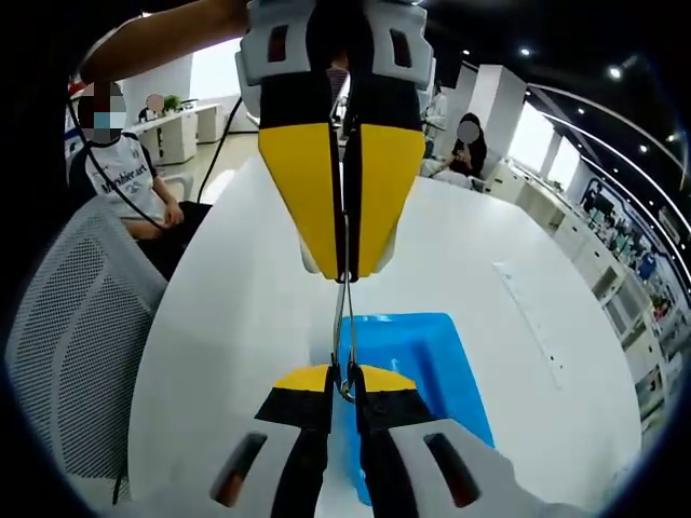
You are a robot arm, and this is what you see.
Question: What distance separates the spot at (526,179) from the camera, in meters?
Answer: 2.155

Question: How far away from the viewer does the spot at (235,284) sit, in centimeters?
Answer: 26.6

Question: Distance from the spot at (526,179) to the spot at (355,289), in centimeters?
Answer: 317.1

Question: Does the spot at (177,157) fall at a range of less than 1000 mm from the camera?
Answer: No.

